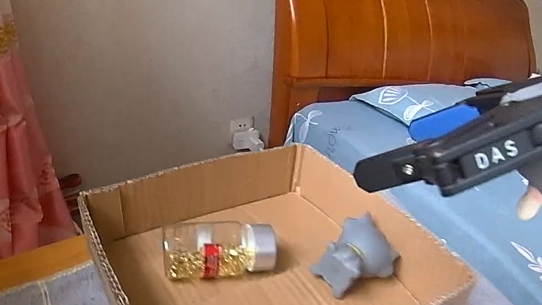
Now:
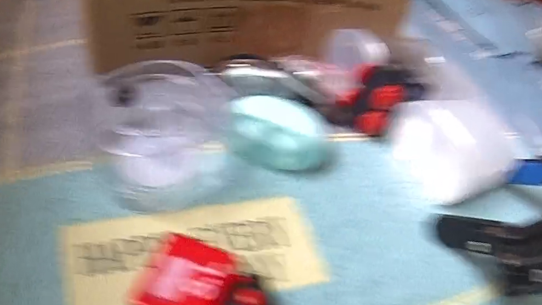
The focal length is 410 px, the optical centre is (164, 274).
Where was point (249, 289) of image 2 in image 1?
out of view
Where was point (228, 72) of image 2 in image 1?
out of view
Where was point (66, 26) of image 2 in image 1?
out of view
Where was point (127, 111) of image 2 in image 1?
out of view
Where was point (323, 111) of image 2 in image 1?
out of view
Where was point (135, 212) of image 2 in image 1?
out of view
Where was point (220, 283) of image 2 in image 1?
out of view
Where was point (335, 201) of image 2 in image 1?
out of view
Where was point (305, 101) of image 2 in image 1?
out of view
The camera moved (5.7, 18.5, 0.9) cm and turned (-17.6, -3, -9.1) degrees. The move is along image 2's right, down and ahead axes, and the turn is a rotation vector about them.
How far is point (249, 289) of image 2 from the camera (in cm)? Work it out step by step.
Match in image 1: out of view, so can't triangulate
Depth ≈ 14.6 cm
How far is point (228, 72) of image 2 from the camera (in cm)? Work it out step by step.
Match in image 1: out of view, so can't triangulate
Depth ≈ 21.9 cm
